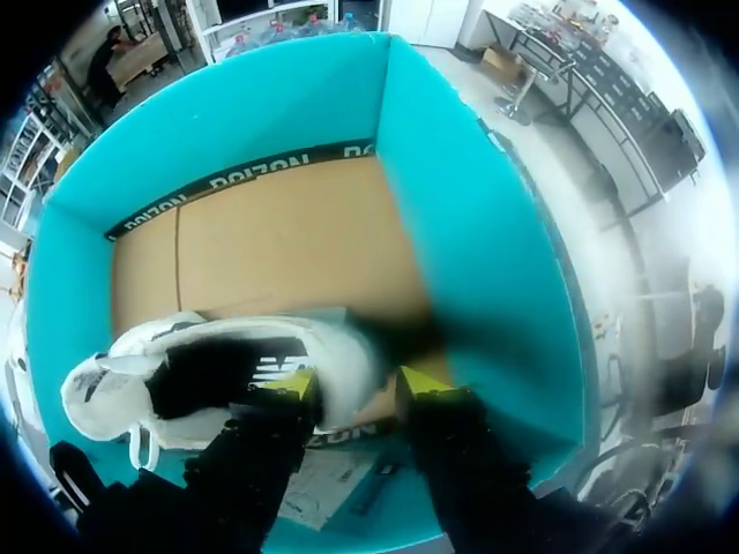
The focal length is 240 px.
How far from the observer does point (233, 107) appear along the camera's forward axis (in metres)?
0.144

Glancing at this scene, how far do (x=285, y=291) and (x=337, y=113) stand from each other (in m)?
0.173

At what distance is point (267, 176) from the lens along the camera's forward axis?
0.790 ft

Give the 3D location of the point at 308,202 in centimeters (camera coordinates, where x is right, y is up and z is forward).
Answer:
(-5.4, 7.8, 23.5)

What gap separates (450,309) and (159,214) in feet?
1.138

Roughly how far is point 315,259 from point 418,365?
134 mm

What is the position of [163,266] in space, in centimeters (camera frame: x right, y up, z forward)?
(-23.0, 1.6, 21.4)

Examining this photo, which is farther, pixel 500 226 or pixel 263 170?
pixel 263 170

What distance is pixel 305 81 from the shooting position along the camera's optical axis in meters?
0.143

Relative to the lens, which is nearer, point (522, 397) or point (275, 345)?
point (522, 397)

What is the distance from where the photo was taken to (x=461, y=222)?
0.450 feet

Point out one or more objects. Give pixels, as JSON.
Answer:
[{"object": "shoe", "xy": [221, 374]}]

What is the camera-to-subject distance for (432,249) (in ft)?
0.617

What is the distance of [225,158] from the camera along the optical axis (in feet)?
0.644

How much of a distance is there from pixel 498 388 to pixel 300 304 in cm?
17.3

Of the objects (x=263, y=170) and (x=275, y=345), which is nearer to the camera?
(x=275, y=345)

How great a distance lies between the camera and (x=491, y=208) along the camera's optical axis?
10.6 cm

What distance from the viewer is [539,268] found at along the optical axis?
0.083 metres
